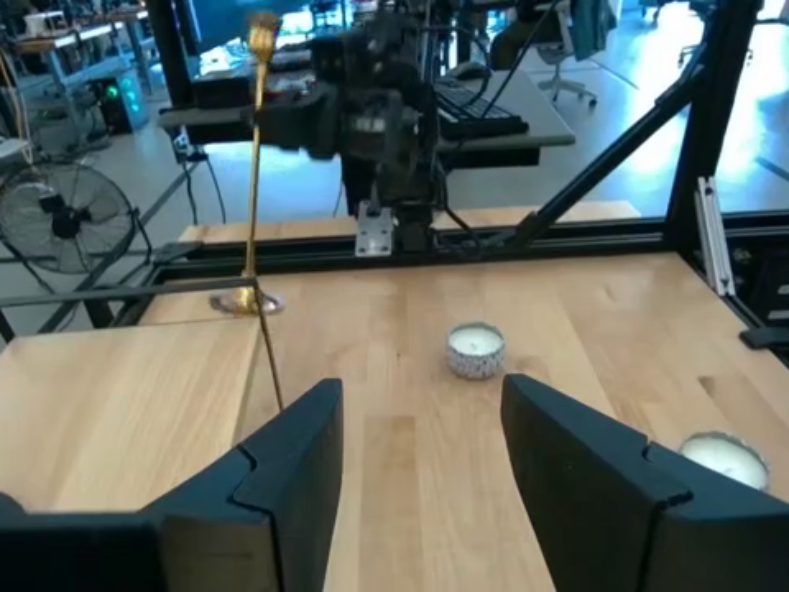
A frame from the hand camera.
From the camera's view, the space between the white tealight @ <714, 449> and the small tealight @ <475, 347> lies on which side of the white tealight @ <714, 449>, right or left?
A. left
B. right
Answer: A.
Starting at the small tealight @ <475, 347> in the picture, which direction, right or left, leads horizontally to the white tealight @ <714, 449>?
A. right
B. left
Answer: A.
